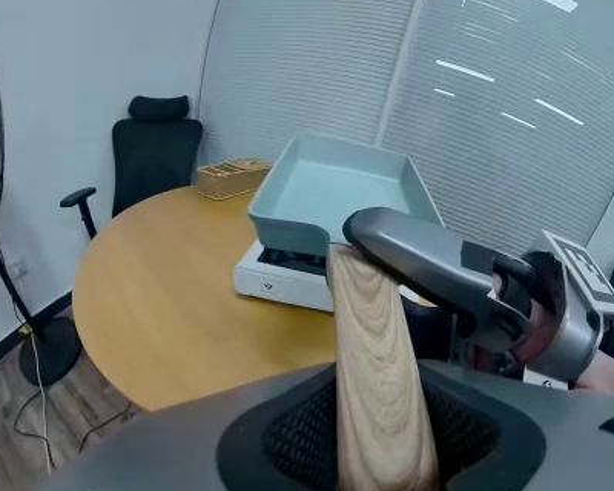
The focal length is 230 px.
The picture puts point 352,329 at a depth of ten centimetres.
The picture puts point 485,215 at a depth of seventy-seven centimetres.
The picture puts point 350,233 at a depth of twelve centimetres.
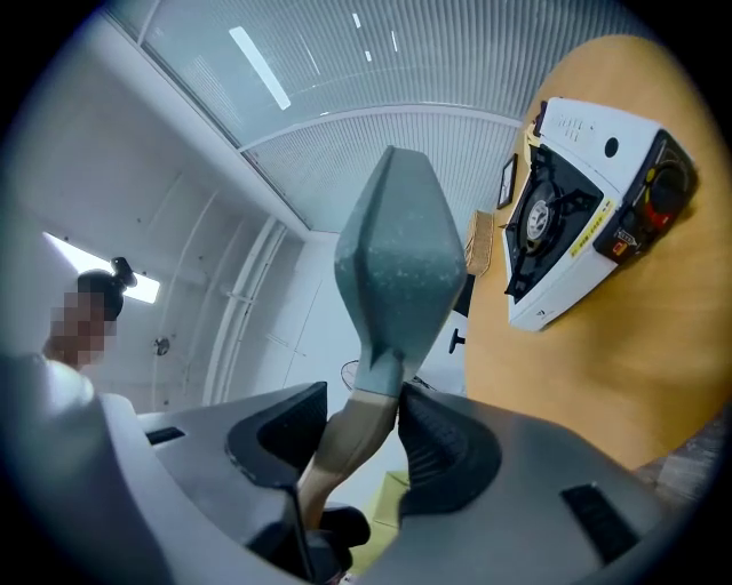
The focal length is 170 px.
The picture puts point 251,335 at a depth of two hundred eight centimetres.
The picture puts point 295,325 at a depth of one hundred ninety-five centimetres.
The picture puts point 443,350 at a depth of one hundred forty-eight centimetres.
